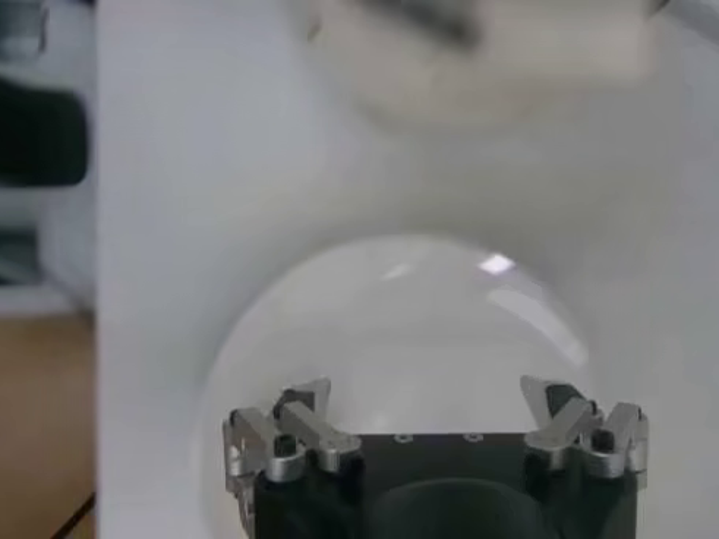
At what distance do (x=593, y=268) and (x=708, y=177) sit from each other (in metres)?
0.134

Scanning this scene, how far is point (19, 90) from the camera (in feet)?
2.706

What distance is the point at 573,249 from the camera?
0.387 metres

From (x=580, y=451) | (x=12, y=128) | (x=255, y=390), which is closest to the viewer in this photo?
(x=580, y=451)

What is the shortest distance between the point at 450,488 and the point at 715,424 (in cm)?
36.7

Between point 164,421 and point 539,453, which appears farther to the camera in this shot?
point 164,421

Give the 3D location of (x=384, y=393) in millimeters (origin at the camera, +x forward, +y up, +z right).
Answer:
(373, -95, 20)

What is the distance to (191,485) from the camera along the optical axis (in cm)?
36.8

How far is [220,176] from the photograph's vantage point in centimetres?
38.4

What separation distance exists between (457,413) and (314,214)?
0.628 ft

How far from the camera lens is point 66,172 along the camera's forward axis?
0.861 m

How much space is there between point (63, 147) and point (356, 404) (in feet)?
2.451

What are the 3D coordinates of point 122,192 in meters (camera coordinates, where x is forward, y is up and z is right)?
(0.382, 0.058, -0.177)

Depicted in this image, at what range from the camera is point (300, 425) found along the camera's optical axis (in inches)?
6.61

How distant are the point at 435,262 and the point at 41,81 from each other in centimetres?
85.5

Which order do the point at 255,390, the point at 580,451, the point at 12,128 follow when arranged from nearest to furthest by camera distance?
the point at 580,451
the point at 255,390
the point at 12,128

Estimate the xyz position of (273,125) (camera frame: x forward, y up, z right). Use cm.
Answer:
(38.8, 11.2, -6.6)

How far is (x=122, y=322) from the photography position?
0.376m

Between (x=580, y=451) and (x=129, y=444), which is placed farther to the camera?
(x=129, y=444)

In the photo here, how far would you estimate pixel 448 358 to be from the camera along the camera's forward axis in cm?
37.5

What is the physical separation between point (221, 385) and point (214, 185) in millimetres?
151

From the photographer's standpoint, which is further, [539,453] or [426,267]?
[426,267]

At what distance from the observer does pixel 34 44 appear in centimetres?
90.4
